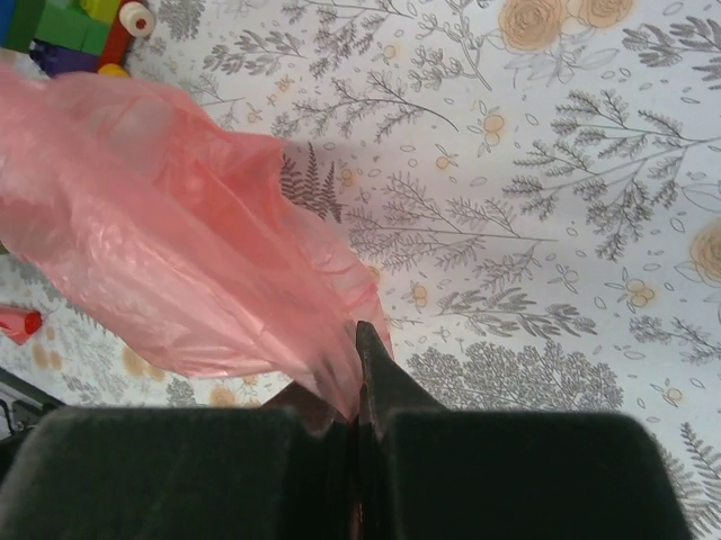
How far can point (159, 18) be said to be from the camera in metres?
0.41

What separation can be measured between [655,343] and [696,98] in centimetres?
14.4

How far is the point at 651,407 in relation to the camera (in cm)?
28.0

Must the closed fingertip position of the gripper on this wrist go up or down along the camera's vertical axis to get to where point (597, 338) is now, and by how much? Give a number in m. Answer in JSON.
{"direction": "down", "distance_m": 0.022}

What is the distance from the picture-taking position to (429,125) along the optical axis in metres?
0.32

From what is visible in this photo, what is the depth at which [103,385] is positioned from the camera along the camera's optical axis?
1.853 ft

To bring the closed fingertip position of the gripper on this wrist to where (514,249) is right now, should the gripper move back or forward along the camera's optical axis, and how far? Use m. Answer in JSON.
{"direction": "forward", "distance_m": 0.153}

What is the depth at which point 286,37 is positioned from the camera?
0.35 metres

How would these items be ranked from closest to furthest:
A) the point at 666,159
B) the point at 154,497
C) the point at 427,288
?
the point at 154,497 → the point at 666,159 → the point at 427,288

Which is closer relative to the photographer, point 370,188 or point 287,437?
point 287,437

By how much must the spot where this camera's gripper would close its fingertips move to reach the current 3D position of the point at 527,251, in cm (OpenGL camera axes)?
(11.4, 3.5, -14.9)

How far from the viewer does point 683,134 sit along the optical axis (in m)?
0.25

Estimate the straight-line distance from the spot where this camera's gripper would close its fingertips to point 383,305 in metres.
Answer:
0.21

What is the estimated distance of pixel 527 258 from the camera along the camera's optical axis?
29.9 centimetres

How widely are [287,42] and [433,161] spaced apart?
15.8 cm

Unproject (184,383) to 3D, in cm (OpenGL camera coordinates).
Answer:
(-19.6, -12.0, -48.9)

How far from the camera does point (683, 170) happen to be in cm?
25.1

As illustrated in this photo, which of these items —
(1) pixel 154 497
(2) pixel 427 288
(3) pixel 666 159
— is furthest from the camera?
(2) pixel 427 288

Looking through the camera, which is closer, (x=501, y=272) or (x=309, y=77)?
(x=501, y=272)

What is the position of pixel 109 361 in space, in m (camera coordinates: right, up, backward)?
(-0.314, -0.109, -0.549)

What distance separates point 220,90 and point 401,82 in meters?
0.18

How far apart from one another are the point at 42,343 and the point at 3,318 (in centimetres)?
6.1

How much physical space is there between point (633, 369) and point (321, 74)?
0.31 meters

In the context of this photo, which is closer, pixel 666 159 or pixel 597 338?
pixel 666 159

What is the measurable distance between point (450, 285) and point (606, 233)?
0.11m

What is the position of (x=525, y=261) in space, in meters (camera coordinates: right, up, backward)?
(0.112, 0.009, -0.301)

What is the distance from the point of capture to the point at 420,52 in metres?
0.31
